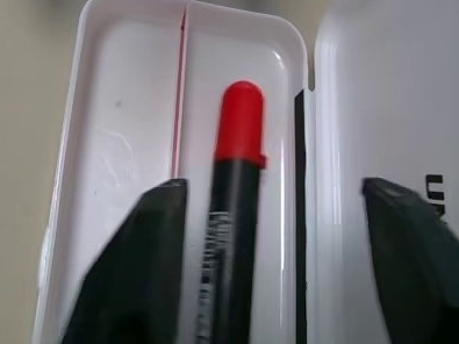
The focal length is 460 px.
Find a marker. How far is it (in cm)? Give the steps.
Location: (227, 279)
Edges: (208, 223), (256, 227)
Span in the image = sqrt((256 - 208)^2 + (227 - 223)^2) = 48 px
True span ≈ 1.6 cm
Depth = focal length * true span / span in the image = 460 * 1.6 / 48 = 15.3 cm
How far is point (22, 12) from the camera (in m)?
0.170
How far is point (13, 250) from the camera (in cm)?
14.5
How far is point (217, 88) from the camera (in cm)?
17.5
